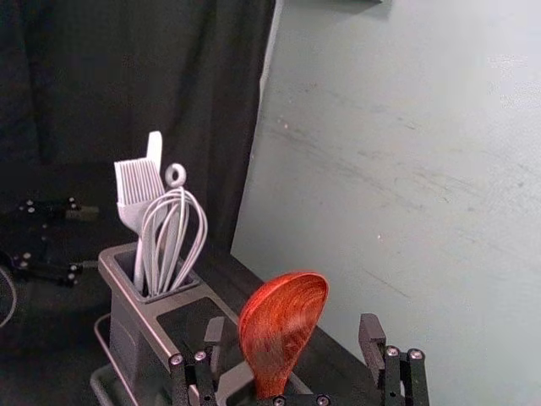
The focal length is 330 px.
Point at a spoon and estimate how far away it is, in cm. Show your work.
Location: (281, 325)
Edges: (253, 370), (302, 272)
Size in pixels = √((302 − 253)² + (370 − 272)²) = 110 px
Real size ≈ 6.3 cm
Distance = focal length × real size / size in pixels = 330 × 6.3 / 110 = 18.9 cm
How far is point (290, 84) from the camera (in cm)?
81.1
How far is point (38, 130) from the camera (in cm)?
67.6
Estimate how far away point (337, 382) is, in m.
0.42
